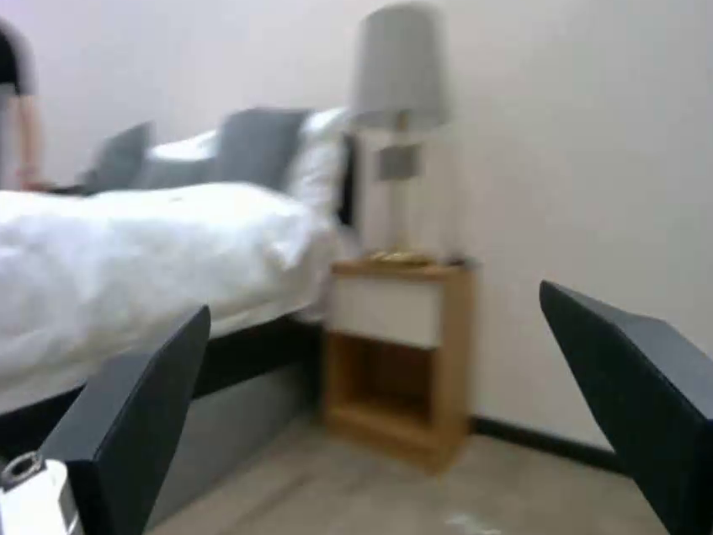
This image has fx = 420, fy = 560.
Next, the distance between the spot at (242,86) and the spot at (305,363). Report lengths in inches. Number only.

42.8

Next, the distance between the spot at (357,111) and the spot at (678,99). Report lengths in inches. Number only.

34.0

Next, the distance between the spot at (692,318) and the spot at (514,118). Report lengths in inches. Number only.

24.8

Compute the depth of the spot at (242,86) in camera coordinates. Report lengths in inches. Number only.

76.3

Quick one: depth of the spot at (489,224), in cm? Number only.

137.9

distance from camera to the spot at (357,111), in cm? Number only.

127.5

